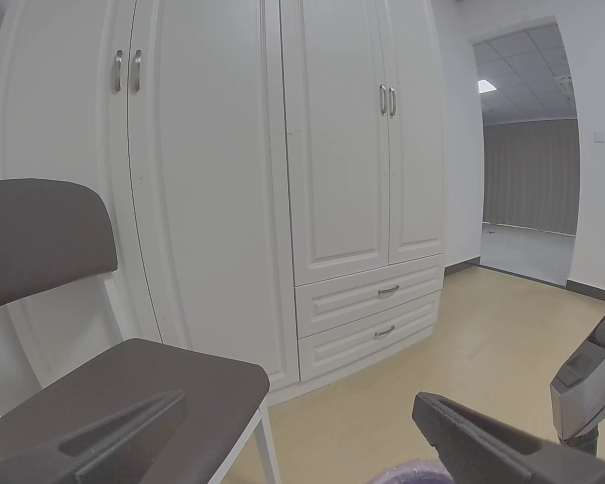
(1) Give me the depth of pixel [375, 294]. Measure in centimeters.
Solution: Around 91.5 cm.
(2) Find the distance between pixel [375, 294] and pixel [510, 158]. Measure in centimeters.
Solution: Around 706.7 cm.
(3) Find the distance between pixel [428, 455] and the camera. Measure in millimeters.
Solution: Around 526 mm.
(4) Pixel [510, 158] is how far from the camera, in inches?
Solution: Around 205.8 in.
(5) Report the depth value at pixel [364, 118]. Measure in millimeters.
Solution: Around 792 mm.
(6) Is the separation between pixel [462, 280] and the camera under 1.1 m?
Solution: No.
